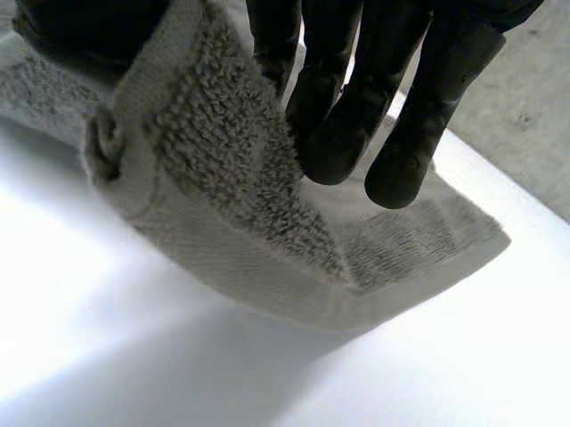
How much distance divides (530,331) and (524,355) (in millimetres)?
33

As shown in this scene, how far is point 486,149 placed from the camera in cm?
55.7

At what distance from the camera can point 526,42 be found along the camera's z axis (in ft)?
1.62

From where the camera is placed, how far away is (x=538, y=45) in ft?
1.60

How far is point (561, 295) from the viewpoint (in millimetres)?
375

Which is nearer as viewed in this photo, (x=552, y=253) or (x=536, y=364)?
(x=536, y=364)

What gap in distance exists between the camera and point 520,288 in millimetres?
355

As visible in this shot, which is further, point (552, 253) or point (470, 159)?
point (470, 159)

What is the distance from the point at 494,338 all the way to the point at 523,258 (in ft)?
0.47

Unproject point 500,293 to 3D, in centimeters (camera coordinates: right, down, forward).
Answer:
(21.2, 8.0, 33.7)

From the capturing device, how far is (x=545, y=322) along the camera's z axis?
1.106 ft

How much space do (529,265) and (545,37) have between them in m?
0.33

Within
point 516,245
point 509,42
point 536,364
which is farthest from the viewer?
point 509,42

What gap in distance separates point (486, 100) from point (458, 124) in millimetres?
53

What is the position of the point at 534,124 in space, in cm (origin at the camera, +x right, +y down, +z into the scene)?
(37.0, -12.7, 50.8)

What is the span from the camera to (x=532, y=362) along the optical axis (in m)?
0.30

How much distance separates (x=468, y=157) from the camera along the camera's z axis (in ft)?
1.75
